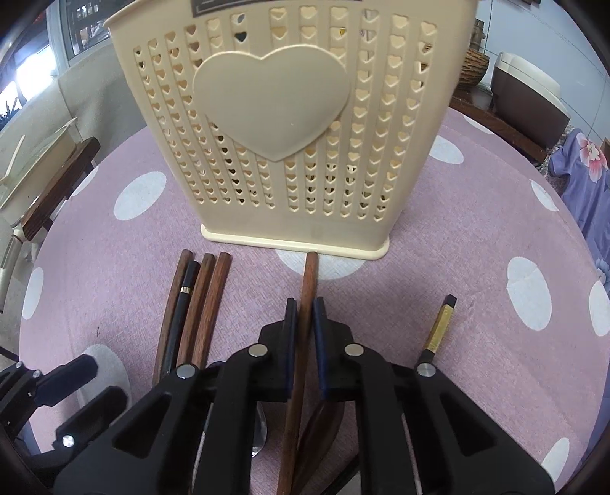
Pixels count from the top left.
### Figure out whether the spot at (202, 374) or the single brown chopstick near (307, 282) is nearer the camera.
spot at (202, 374)

### Depth of the spot at (458, 299) from the viewer? Measure in m. Leave out the unit.
0.129

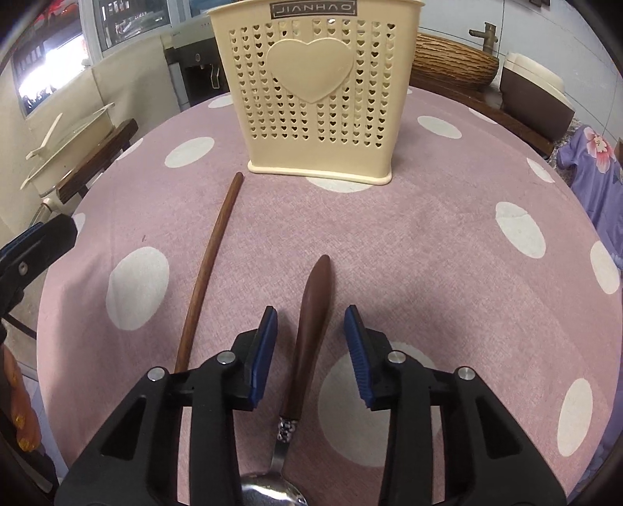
### Figure out whether the wooden-handled steel spoon near (311, 331) or the pink polka-dot tablecloth near (447, 241) is nearer the camera.
wooden-handled steel spoon

### Depth of the cream perforated plastic utensil holder near (315, 90) from the viewer? Measure in m. Leave out the unit.
0.138

